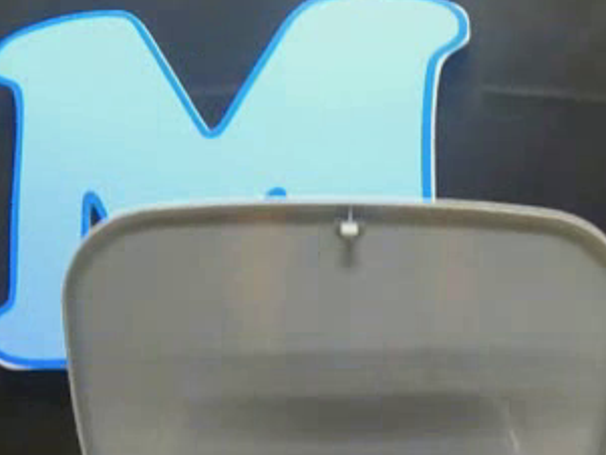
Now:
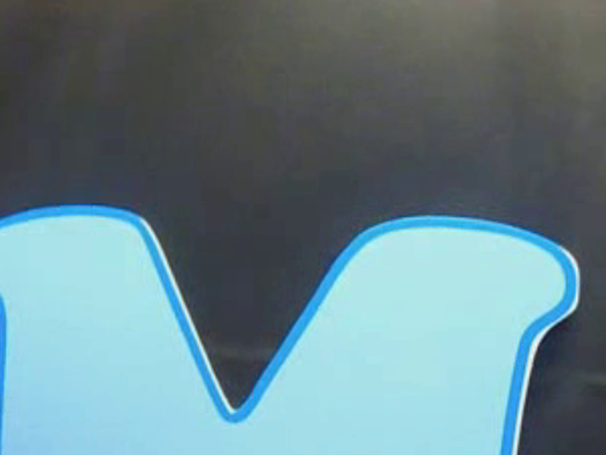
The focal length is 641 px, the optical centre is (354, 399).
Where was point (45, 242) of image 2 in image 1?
[54, 40]
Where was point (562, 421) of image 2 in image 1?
[470, 118]
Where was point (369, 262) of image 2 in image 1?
[308, 22]
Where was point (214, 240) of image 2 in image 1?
[188, 24]
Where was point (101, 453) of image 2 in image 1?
[105, 180]
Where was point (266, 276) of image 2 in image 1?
[230, 41]
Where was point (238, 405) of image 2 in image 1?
[214, 126]
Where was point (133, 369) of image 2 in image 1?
[132, 114]
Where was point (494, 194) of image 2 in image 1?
out of view
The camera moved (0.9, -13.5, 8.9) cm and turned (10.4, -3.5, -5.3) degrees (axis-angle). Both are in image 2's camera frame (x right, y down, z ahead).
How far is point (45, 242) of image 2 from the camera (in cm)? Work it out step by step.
Same point in image 1: (54, 40)
Lens distortion: too large to triangulate
Depth by eye ≈ 32.0 cm
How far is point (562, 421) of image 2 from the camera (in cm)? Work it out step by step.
Same point in image 1: (470, 118)
Lens distortion: too large to triangulate
Depth by eye ≈ 31.4 cm
